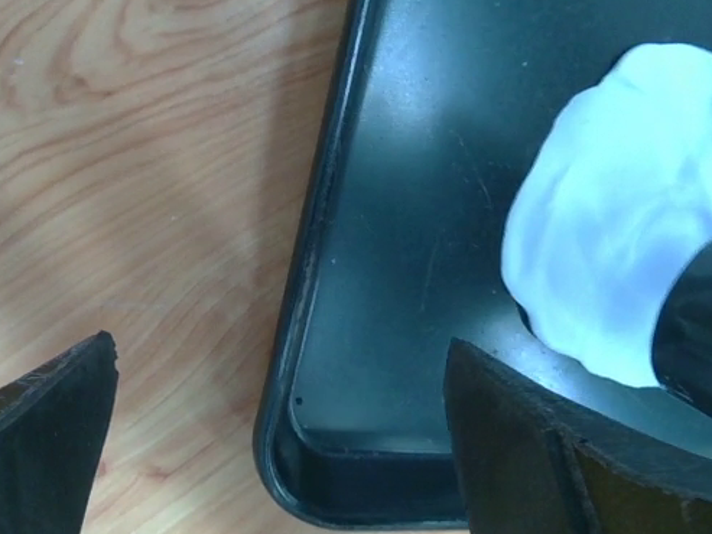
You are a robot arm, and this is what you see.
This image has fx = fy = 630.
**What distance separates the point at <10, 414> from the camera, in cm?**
The camera is 8.9 cm from the point at <10, 414>.

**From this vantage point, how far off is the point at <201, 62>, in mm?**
Looks like 166 mm.

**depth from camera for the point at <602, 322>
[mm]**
About 246 mm.

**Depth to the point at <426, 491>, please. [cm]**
Around 22.8 cm.

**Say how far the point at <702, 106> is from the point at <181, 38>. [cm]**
The distance is about 17.3 cm.

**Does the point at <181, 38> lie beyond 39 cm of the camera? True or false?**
false

